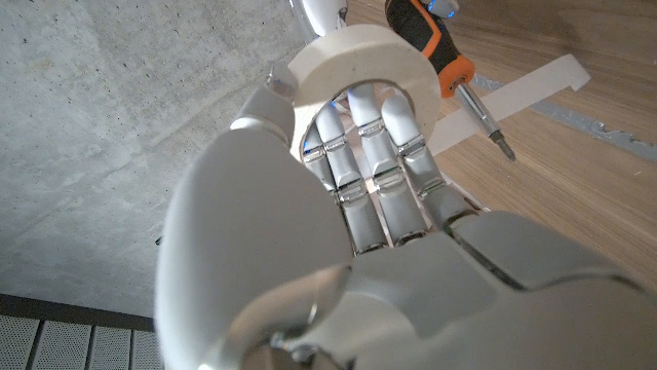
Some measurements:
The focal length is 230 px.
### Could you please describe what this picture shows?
A silvery robot hand grips a pale ring that looks like a roll of tape, with an orange and black screwdriver and pale strips on a wood-grain surface beside it and a grey concrete-like surface on the other side.

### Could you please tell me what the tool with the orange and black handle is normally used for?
It is a screwdriver, which is normally used for tightening or loosening screws.

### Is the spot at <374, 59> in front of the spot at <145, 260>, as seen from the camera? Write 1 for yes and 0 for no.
1

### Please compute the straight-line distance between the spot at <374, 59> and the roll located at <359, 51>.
Just about 0.9 centimetres.

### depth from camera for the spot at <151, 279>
Around 124.7 centimetres.

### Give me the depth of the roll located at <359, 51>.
Its depth is about 11.0 centimetres.

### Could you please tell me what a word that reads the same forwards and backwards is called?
A word that reads the same forwards and backwards is called a palindrome.

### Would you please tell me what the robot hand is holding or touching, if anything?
The robot hand is holding a pale, ring-shaped object that looks like a roll of tape.

